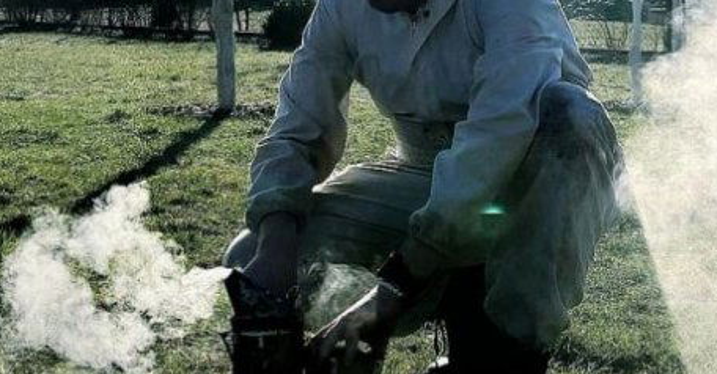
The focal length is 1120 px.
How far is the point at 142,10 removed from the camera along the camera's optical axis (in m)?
24.3

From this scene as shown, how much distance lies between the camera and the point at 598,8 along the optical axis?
19.4 meters

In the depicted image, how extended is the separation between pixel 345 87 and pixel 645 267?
2.07 meters

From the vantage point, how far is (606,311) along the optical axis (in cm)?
379

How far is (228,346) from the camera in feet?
7.88

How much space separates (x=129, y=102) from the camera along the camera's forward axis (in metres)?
10.4

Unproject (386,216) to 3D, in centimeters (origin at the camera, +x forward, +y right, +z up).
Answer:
(279, 7, -7)

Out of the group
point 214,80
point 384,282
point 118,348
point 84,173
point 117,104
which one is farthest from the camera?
point 214,80

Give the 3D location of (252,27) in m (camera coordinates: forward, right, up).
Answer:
(25.07, -2.34, 3.55)

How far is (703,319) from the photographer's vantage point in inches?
145

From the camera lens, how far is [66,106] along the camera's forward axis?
10109mm

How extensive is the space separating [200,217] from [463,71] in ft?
9.92

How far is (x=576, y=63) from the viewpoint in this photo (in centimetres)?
250

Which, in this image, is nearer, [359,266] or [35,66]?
[359,266]

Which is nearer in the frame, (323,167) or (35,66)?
(323,167)

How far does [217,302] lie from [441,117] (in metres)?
1.57

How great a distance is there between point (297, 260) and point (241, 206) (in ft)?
10.1

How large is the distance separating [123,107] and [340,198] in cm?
739

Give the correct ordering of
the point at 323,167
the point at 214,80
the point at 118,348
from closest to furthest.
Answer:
1. the point at 323,167
2. the point at 118,348
3. the point at 214,80

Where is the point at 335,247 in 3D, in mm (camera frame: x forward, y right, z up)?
(2816, -56, -151)

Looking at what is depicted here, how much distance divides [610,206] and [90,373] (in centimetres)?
156

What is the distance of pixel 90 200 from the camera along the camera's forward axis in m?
6.00
